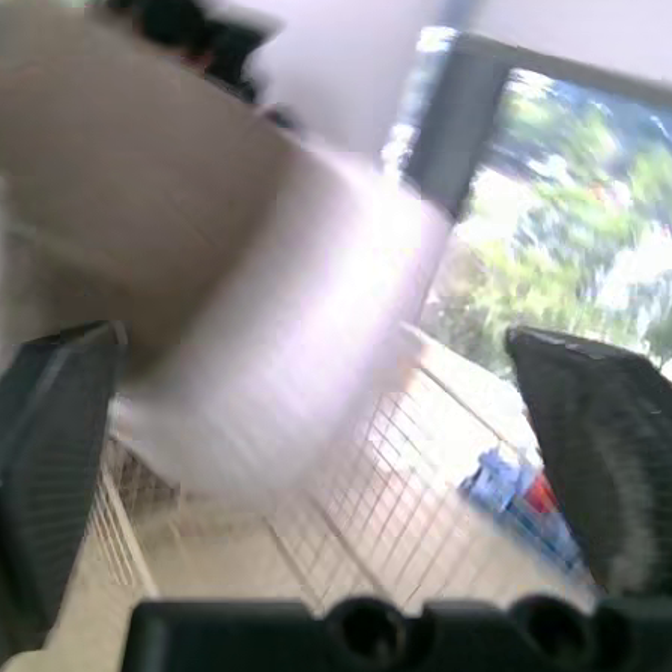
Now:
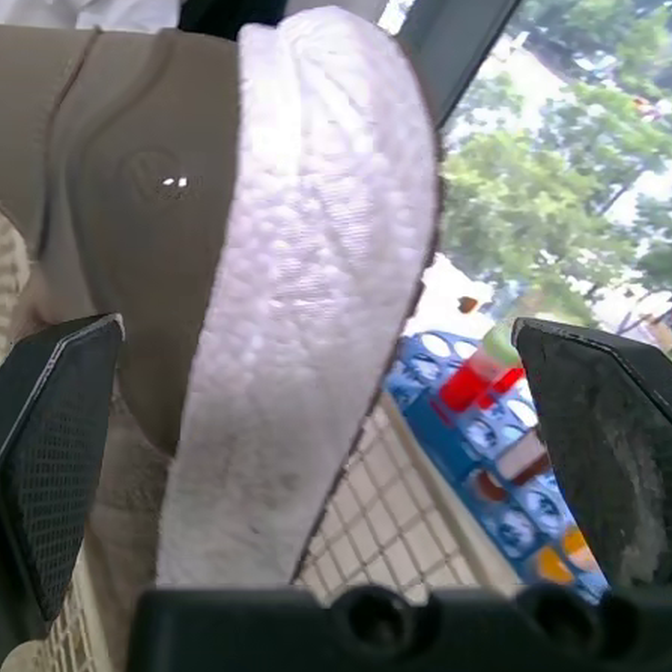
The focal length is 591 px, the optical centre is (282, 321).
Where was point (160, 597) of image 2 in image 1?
on the gripper
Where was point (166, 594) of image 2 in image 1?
on the gripper
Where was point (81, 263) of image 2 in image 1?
moved
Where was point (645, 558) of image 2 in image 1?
on the gripper
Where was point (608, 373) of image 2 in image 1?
on the gripper
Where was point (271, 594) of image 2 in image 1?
on the gripper
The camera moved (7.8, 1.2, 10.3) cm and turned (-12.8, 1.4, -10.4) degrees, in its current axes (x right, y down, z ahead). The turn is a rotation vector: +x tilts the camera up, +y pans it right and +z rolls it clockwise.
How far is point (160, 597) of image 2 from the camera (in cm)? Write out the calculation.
In image 1: it moves with the camera, so can't triangulate
Depth: about 4.5 cm
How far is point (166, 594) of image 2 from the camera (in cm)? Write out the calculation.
In image 1: it moves with the camera, so can't triangulate
Depth: about 4.6 cm
